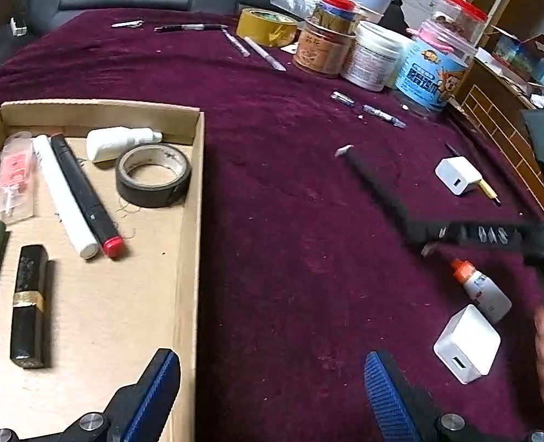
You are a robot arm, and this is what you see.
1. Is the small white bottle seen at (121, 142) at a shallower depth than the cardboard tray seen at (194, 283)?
no
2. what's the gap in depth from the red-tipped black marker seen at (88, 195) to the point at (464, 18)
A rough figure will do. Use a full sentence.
Taking the red-tipped black marker seen at (88, 195) as the reference, the point at (464, 18) is farther away by 18 centimeters.
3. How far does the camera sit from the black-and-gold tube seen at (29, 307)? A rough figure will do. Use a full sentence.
From where the picture was taken, the black-and-gold tube seen at (29, 307) is about 14 centimeters away.
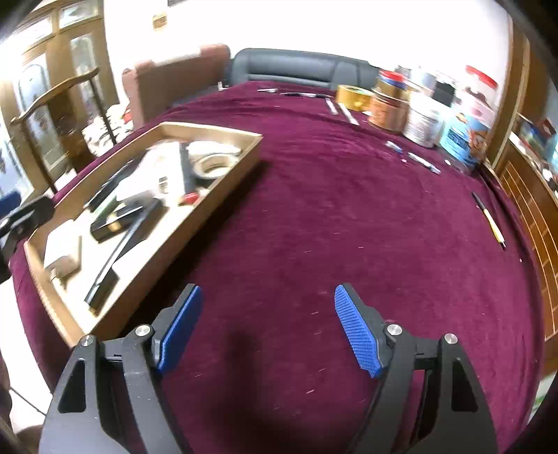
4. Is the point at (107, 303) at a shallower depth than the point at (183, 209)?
yes
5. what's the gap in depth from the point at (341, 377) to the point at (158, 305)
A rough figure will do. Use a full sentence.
Taking the point at (341, 377) as the reference, the point at (158, 305) is farther away by 3 centimeters.
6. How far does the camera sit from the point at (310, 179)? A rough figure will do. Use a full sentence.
From where the picture was taken, the point at (310, 179) is about 26 centimeters away.
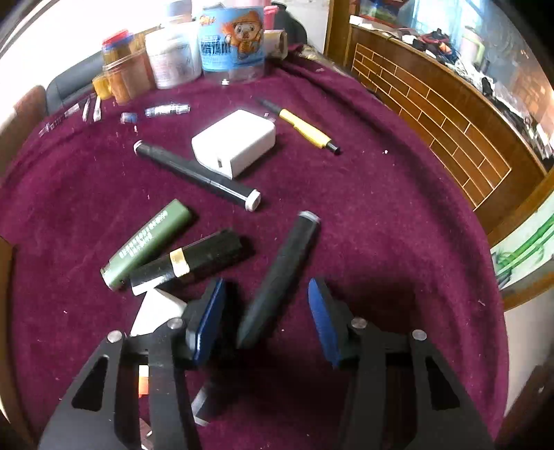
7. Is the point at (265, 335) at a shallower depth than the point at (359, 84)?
yes
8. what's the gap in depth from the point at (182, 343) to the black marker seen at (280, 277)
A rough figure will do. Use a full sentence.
Taking the point at (182, 343) as the reference, the black marker seen at (280, 277) is farther away by 5 centimeters.
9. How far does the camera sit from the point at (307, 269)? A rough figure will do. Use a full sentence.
From where the picture was taken, the point at (307, 269) is about 13 centimeters away.
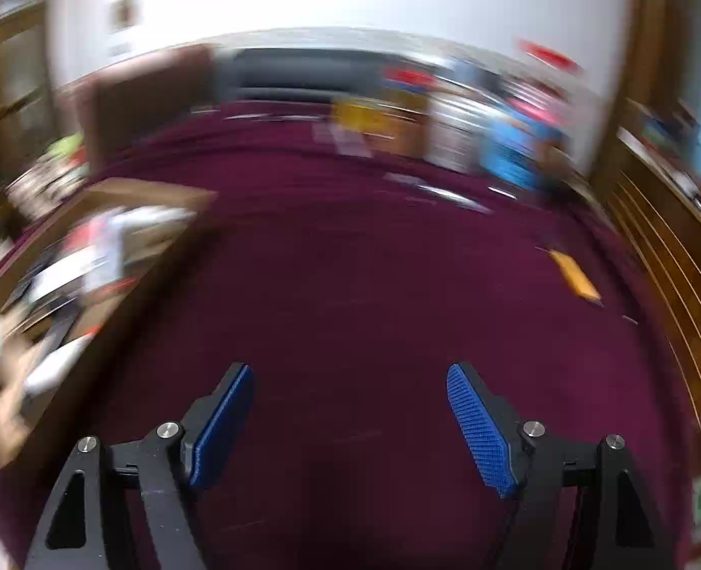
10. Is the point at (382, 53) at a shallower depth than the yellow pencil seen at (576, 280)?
no
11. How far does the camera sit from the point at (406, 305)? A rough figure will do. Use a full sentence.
From where the picture was taken, the point at (406, 305) is about 24 centimeters away.
